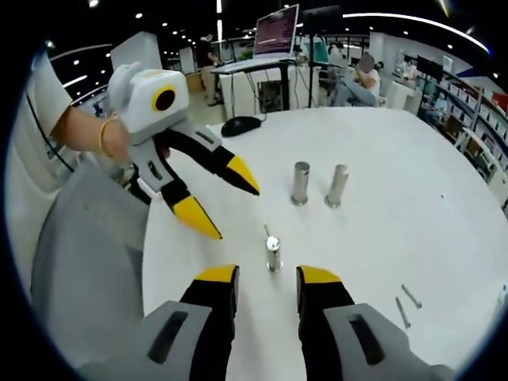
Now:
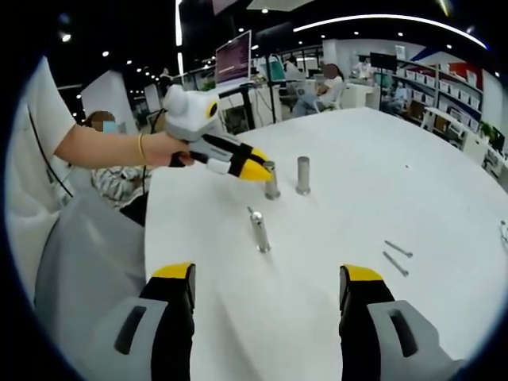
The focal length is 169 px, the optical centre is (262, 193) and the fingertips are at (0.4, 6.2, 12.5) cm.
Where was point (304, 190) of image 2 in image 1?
[333, 202]
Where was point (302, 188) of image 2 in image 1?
[332, 200]
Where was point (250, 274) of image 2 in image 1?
[253, 293]
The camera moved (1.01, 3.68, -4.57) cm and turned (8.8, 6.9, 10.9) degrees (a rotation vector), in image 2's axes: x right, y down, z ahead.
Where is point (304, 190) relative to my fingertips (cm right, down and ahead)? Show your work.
In image 1: (333, 202)
Lens distortion: small
With the camera's turn undone = (333, 202) rotated by (-8.8, -6.9, -10.9) degrees = (314, 216)
Shift in y = 216 - 190 = 26 px
Pixels from centre = 216 - 193 = 23 px
Depth = (focal length · move down - pixels from centre · move ahead) / shift = (169 · 3.68 - 23 · (-4.57)) / 26 = (621.92 - (-105.11)) / 26 = 727.03 / 26 = 28.0 cm
Right of the camera = (x - centre x) · depth / focal length = (304 - 262) · 28.0 / 169 = 7.0 cm
Down from the camera = (y - centre y) · depth / focal length = (190 - 193) · 28.0 / 169 = -0.5 cm
From the fingertips = (right, down, depth) - fingertips = (7.0, -0.5, 28.0) - (0.4, 6.2, 12.5) = (6.6, -6.7, 15.5) cm
Between the fingers? no
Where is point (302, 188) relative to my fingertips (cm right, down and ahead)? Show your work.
In image 1: (332, 200)
Lens distortion: small
With the camera's turn undone = (332, 200) rotated by (-8.8, -6.9, -10.9) degrees = (312, 214)
Shift in y = 214 - 188 = 26 px
Pixels from centre = 214 - 193 = 21 px
Depth = (focal length · move down - pixels from centre · move ahead) / shift = (169 · 3.68 - 21 · (-4.57)) / 26 = (621.92 - (-95.97)) / 26 = 717.89 / 26 = 27.6 cm
Right of the camera ≈ 6.7 cm
Down from the camera ≈ -0.8 cm
From the fingertips = (right, down, depth) - fingertips = (6.7, -0.8, 27.6) - (0.4, 6.2, 12.5) = (6.3, -7.0, 15.1) cm
Between the fingers? no
